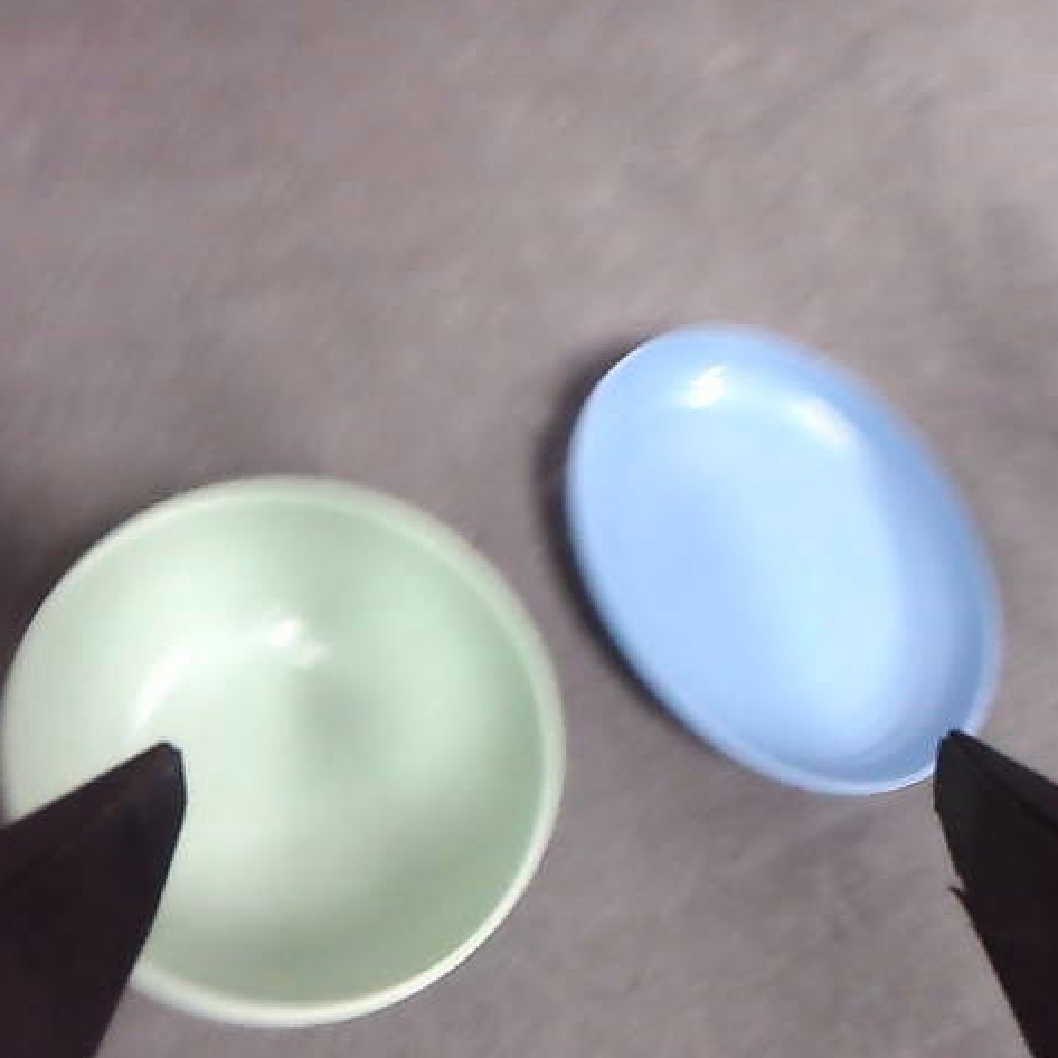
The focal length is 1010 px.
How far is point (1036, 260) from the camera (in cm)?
64.6
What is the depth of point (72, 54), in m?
0.383
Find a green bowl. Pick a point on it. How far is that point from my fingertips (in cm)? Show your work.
Where the fingertips would meet: pixel (572, 766), depth ≈ 12.3 cm
Green bowl: pixel (347, 676), depth ≈ 32.5 cm
Forward = object depth - fingertip depth = 32.5 - 12.3 = 20.2 cm
Right of the fingertips ≈ -7.0 cm
Down from the fingertips ≈ 2.0 cm
Straight-line distance = sqrt(forward^2 + right^2 + down^2) = sqrt(20.2^2 + (-7.0)^2 + 2.0^2) = 21.5 cm
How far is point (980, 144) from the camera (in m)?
0.682
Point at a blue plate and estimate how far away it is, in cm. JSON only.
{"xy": [783, 560], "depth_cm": 42.3}
